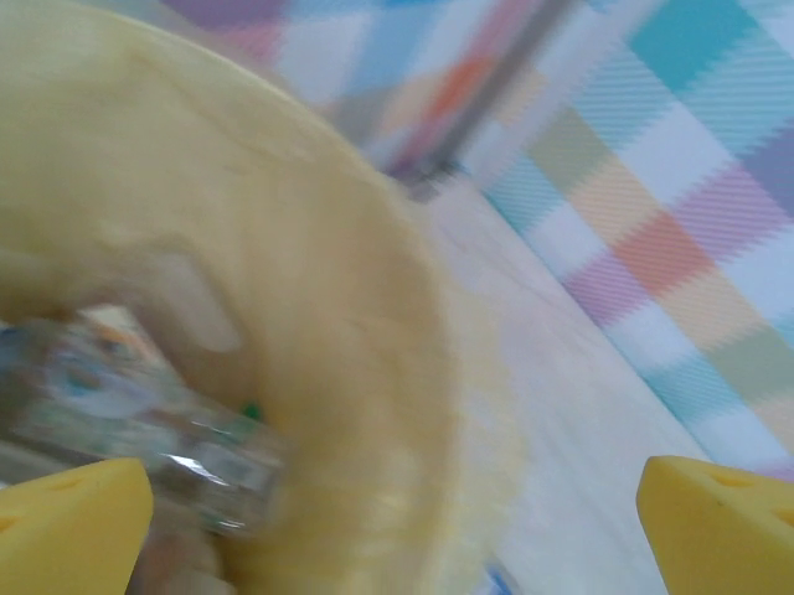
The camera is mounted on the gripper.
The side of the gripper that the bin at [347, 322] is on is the left.
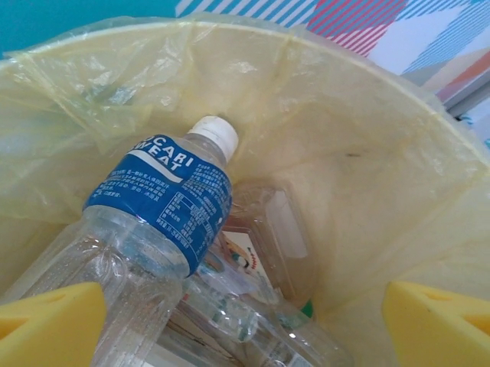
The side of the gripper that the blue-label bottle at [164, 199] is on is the left.
